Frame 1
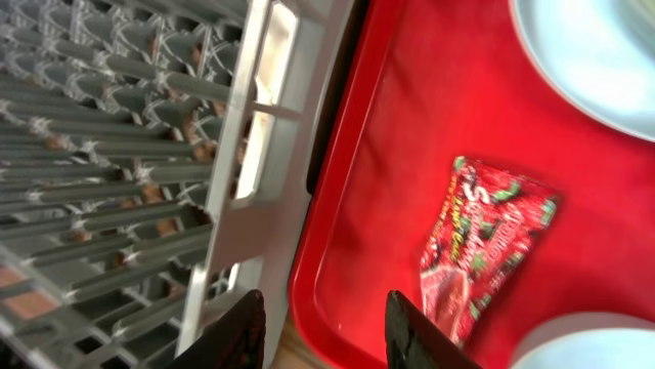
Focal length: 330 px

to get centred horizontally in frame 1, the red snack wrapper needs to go left.
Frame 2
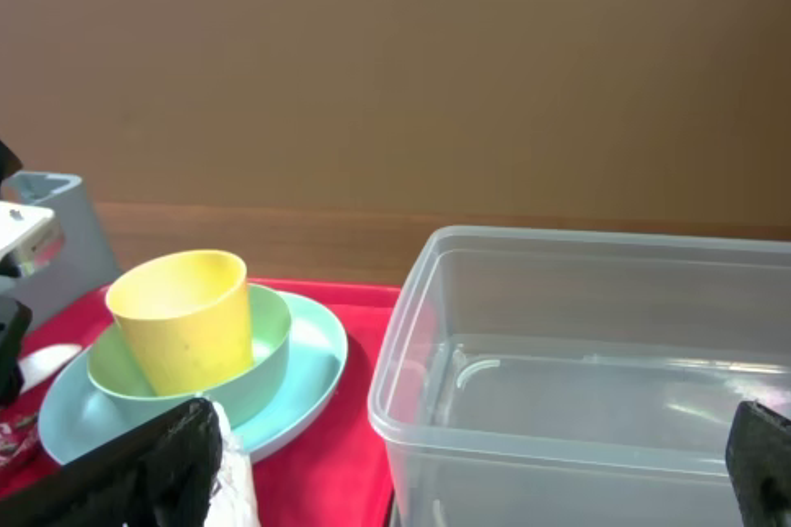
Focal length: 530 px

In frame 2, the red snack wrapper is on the left.
